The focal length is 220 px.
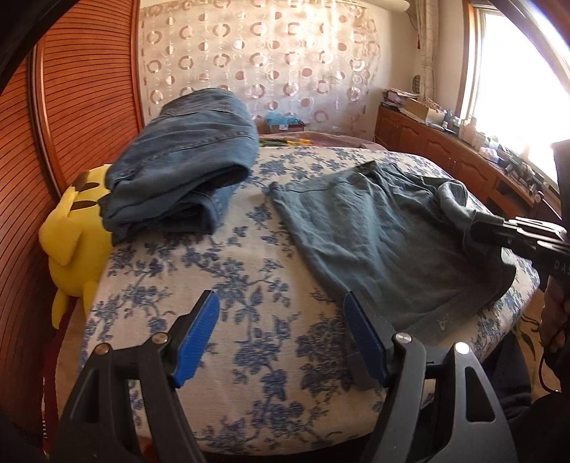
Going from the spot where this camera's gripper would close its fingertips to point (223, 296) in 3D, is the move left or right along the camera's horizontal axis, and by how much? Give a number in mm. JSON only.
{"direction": "left", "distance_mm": 52}

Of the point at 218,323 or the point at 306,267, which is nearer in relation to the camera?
the point at 218,323

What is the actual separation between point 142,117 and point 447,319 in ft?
4.67

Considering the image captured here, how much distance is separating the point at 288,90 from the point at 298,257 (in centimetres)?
204.9

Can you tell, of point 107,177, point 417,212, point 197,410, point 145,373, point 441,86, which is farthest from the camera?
point 441,86

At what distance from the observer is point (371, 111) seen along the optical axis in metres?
1.90

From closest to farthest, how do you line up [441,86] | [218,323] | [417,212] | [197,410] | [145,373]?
[145,373] < [197,410] < [218,323] < [417,212] < [441,86]

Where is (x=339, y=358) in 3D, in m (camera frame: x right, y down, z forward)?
(0.041, 0.091, 0.141)

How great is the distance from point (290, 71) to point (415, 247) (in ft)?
6.73

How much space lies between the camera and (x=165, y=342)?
0.223 ft

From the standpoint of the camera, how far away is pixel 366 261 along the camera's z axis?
0.20 metres

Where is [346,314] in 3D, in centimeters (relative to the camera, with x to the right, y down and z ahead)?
(3.4, 4.2, 11.1)

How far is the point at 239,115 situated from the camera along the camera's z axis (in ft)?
0.83

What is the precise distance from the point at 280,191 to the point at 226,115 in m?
0.12

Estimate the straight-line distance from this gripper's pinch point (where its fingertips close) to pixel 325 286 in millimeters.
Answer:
68

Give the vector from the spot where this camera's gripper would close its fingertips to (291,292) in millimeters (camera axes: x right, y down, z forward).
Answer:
(7, 13, 56)

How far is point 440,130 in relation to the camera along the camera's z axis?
1.29 meters

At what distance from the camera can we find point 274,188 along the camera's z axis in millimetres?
290

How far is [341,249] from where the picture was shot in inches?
8.35

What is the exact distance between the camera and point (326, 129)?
6.557ft

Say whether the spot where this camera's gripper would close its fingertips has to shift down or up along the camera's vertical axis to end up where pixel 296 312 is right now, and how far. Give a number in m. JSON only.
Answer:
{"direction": "down", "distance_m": 0.027}

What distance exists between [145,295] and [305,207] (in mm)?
209

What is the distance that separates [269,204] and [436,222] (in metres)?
0.24

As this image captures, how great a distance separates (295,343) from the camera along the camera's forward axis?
151 mm

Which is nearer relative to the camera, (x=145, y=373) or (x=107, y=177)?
(x=145, y=373)

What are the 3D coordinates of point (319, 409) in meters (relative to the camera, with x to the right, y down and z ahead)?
(0.024, 0.116, 0.112)
